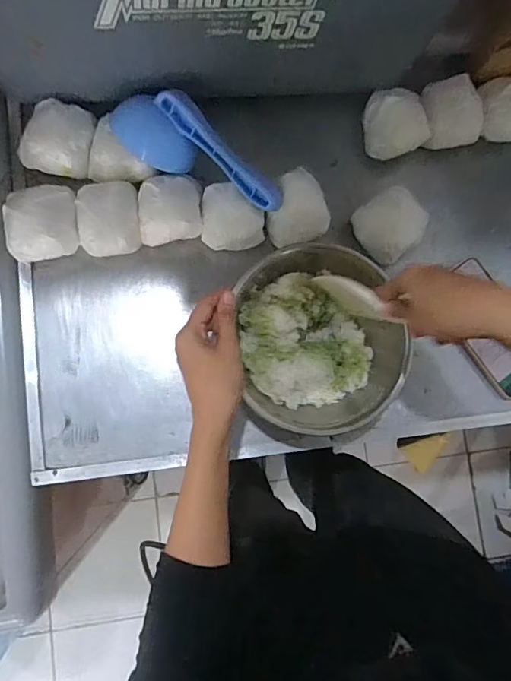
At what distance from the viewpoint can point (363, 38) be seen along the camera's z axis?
533 millimetres

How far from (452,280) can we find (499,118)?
0.339 meters

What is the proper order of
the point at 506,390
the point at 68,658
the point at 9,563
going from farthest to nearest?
the point at 68,658, the point at 506,390, the point at 9,563

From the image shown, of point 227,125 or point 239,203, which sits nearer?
point 239,203

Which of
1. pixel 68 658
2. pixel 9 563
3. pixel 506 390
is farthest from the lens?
pixel 68 658

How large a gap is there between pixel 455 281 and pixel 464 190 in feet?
1.037

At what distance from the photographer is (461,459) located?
1.360m

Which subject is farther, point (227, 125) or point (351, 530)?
point (227, 125)

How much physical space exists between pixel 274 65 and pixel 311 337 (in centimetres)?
32.1

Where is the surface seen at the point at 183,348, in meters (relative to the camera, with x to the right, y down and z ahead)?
(-0.066, 0.007, 0.430)

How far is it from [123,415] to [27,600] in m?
0.216

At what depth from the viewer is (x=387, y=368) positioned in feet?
1.670

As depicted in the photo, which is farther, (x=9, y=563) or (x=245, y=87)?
(x=245, y=87)

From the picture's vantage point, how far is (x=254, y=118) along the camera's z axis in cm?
57.9

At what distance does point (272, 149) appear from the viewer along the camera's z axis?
582mm

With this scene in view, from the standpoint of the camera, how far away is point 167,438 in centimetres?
52.5

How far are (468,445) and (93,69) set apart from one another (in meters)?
1.345

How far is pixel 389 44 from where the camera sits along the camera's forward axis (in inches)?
21.05

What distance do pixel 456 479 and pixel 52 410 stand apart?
1199 millimetres

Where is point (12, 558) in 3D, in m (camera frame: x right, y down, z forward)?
(-0.256, 0.230, 0.490)

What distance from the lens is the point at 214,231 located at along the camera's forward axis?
522 mm

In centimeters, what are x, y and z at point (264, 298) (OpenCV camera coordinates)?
(0.9, -4.5, 49.3)

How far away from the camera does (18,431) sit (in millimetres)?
507
